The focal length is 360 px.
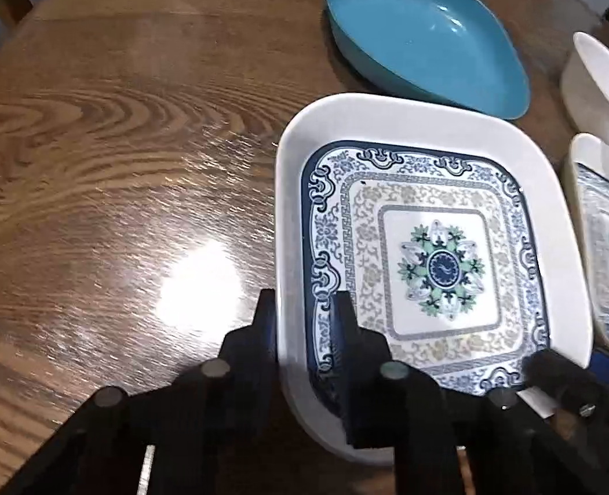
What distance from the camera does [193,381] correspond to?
0.077 meters

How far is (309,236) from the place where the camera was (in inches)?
5.54

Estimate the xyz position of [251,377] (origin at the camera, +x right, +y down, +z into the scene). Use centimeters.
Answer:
(-1.3, 3.2, 8.3)

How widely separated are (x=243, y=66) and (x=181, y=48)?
0.038 m

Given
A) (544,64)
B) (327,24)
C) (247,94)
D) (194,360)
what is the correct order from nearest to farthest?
(194,360) → (247,94) → (327,24) → (544,64)

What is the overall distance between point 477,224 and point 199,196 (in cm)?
12.7

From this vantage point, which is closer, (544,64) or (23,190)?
(23,190)

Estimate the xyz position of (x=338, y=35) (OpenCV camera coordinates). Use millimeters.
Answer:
(17, -106, 155)

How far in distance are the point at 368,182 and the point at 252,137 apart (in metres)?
0.055

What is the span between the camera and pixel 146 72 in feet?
0.508

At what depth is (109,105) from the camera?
0.477 feet

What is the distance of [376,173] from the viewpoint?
0.154 m

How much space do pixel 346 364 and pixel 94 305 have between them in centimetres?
9.5

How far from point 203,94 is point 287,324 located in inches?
4.51

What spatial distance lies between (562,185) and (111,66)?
10.67 inches

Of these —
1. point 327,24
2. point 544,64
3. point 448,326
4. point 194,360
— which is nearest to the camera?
point 194,360

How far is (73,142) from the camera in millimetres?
136

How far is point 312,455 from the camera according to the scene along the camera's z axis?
0.373 ft

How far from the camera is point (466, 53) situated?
7.50 inches

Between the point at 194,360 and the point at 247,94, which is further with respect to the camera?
the point at 247,94

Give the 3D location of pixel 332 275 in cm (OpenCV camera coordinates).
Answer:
(1.1, 1.1, 13.8)

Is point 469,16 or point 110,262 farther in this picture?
point 469,16

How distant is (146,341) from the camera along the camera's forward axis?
0.118m
